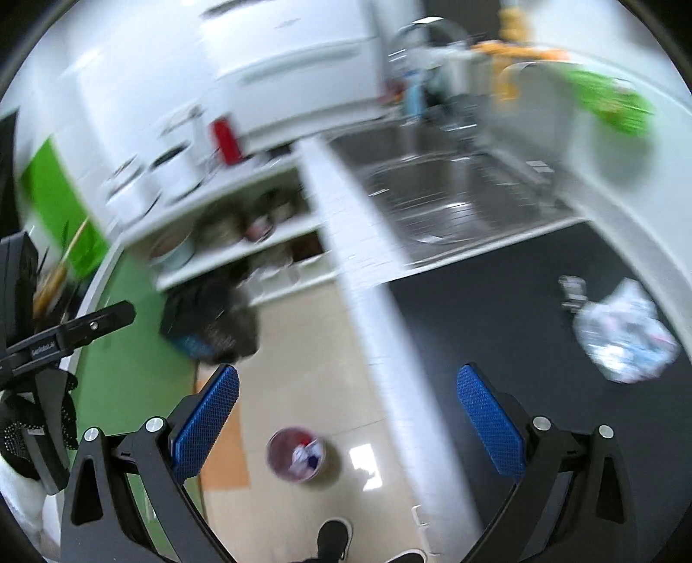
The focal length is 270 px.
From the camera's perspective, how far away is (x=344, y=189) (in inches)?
20.48

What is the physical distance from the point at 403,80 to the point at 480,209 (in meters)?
0.705

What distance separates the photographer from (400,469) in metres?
0.811

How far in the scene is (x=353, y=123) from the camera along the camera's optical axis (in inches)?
33.66

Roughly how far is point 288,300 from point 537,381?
4.362ft

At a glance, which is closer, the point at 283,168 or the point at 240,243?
the point at 283,168

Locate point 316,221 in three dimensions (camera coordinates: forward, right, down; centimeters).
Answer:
(119.2, -14.5, -33.4)

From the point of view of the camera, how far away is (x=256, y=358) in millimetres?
1232

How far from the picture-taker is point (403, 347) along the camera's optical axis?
27.6 cm

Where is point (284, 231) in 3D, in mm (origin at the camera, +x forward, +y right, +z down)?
(1193, -294, -290)

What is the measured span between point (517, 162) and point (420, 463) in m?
0.678

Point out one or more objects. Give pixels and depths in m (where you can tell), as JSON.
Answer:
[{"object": "orange floor mat", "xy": [225, 451], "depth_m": 0.938}, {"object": "crumpled clear plastic bag", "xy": [625, 334]}, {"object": "black counter mat", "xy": [498, 312], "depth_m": 0.274}]

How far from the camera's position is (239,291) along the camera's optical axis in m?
1.261

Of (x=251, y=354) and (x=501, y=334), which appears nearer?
(x=501, y=334)

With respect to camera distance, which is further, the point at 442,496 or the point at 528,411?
the point at 528,411

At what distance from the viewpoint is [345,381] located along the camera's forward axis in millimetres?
1084

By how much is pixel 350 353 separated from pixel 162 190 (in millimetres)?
1113

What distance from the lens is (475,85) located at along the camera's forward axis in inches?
16.84
